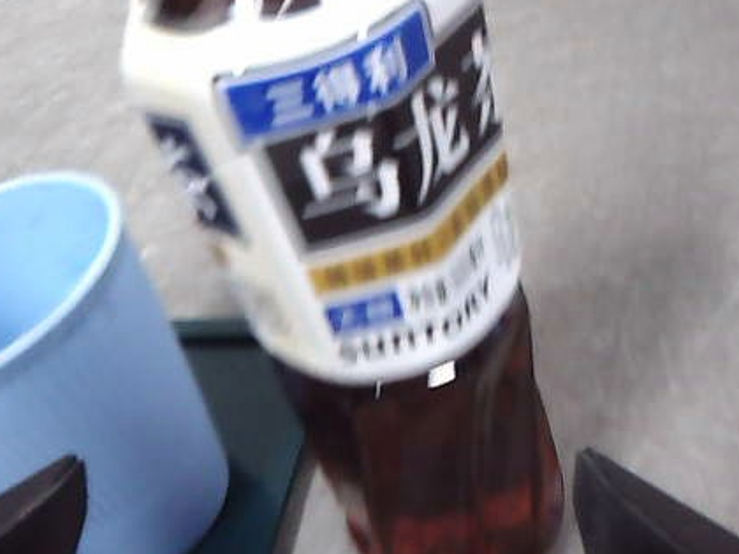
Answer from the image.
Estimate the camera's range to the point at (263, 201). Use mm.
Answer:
129
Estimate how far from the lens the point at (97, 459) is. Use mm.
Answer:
197
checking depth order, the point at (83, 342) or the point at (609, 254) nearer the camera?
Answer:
point at (83, 342)
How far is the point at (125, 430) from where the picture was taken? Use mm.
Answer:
201
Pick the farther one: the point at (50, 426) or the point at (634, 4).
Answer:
point at (634, 4)
